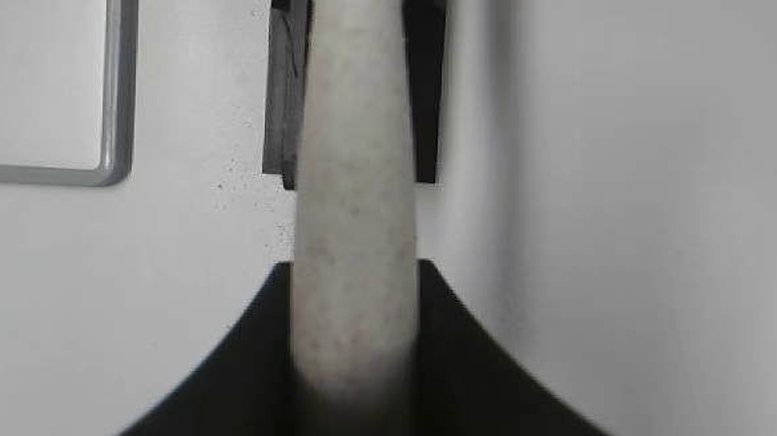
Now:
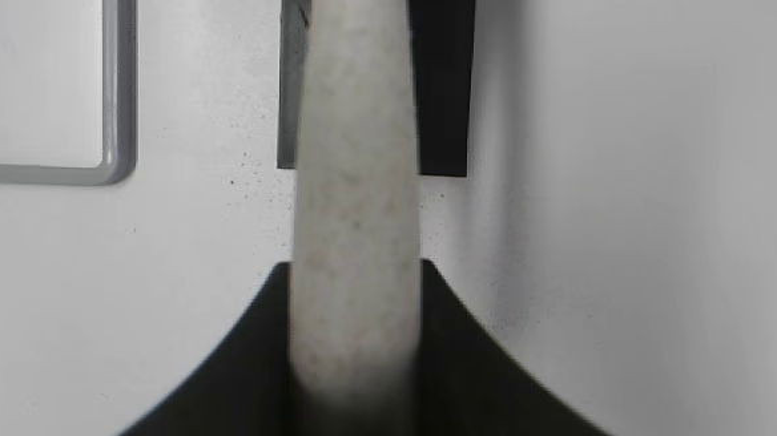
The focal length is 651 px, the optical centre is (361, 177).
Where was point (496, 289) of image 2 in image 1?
[464, 289]
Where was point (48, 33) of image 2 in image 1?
[55, 46]
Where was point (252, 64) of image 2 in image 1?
[241, 77]
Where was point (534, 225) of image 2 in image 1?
[498, 229]
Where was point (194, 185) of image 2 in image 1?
[185, 188]
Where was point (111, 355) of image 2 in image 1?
[99, 349]
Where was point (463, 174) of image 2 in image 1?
[431, 180]
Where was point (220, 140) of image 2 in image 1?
[210, 146]
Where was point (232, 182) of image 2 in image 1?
[220, 186]
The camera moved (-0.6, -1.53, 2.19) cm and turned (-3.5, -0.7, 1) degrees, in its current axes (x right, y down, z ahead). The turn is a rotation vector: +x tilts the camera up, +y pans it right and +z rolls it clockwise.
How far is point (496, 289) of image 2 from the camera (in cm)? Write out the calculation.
Match in image 1: (464, 289)
Lens distortion: small
Without the rotation = (464, 289) rotated by (3.5, 0.7, -1) degrees = (473, 247)
Parallax in y = 247 - 289 = -42 px
Pixels from centre = 247 - 177 = 70 px
Depth = (focal length * move down - pixels from centre * move ahead) / parallax = (651 * (-1.53) - 70 * 2.19) / (-42) = (-996.03 - 153.3) / (-42) = -1149.33 / (-42) = 27.4 cm
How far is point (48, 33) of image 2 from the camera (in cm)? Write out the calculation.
Match in image 1: (55, 46)
Lens distortion: small
Without the rotation = (55, 46) rotated by (3.5, 0.7, -1) degrees = (58, 10)
Parallax in y = 10 - 33 = -23 px
Pixels from centre = 10 - 177 = -167 px
Depth = (focal length * move down - pixels from centre * move ahead) / parallax = (651 * (-1.53) - (-167) * 2.19) / (-23) = (-996.03 - (-365.73)) / (-23) = -630.3 / (-23) = 27.4 cm
